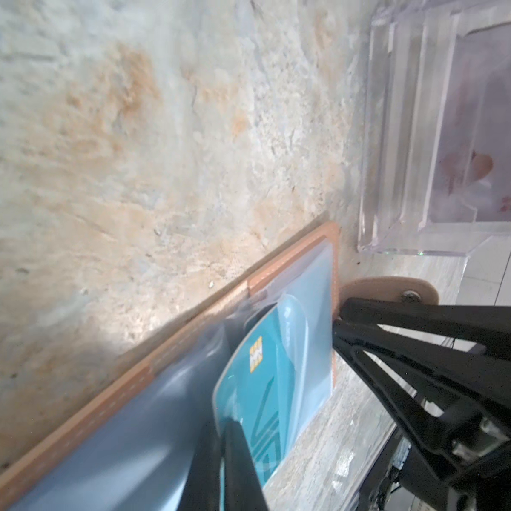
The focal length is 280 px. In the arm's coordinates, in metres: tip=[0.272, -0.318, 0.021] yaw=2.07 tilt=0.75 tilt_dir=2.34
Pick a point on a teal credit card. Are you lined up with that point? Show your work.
Teal credit card: pixel (262, 388)
Going straight down, the gripper lands at: (209, 419)
Gap right in the picture ≈ 0.026 m
Gap up in the picture ≈ -0.002 m
Picture right, in the arm's axes = (cos(yaw), sin(yaw)) = (cos(2.07), sin(2.07)) = (-0.479, 0.878)
Picture up, in the arm's axes = (-sin(yaw), cos(yaw)) = (-0.878, -0.479)
Move = gap right · picture right + gap up · picture up = 0.026 · (-0.479, 0.878) + (-0.002) · (-0.878, -0.479) = (-0.011, 0.024) m
Goal = tip + move = (0.272, -0.318) + (-0.011, 0.024) = (0.261, -0.294) m
Length of the move = √((-0.011)² + 0.024²) = 0.026 m
Lined up (within 0.02 m)? 0.026 ≥ 0.02, so no
